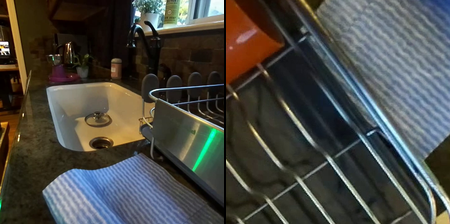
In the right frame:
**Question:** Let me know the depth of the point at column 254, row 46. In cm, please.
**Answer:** 31.7 centimetres.

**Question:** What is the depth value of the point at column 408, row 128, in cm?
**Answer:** 44.9 centimetres.

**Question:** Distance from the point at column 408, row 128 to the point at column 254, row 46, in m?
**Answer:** 0.184 metres.

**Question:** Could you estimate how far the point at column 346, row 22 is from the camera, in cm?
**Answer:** 42.7 centimetres.

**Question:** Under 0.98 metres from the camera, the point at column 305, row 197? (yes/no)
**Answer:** Yes.

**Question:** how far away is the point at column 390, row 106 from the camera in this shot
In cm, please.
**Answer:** 44.4 centimetres.

